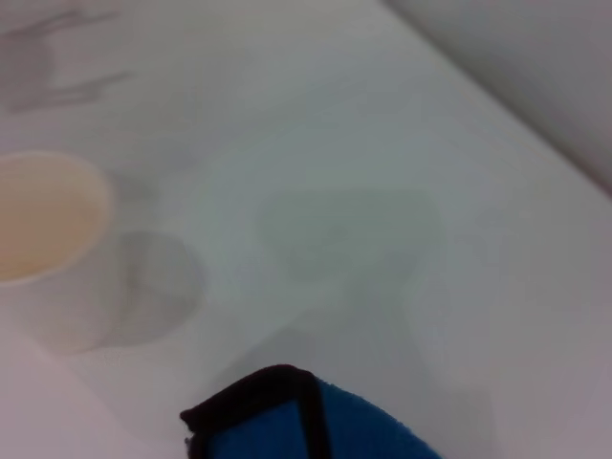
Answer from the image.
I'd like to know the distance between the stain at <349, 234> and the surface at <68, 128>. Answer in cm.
20.9
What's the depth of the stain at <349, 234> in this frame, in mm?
355
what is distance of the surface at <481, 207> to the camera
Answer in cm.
36.9
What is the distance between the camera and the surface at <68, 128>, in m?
0.401
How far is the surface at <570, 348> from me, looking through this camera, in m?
0.316
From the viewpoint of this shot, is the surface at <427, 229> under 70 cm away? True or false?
true
